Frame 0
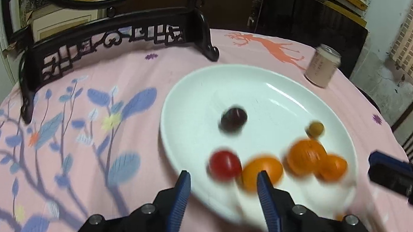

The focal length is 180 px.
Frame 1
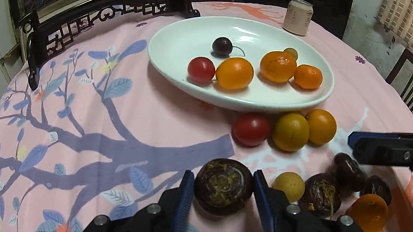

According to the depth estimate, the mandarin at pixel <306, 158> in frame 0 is 178 mm from the camera.
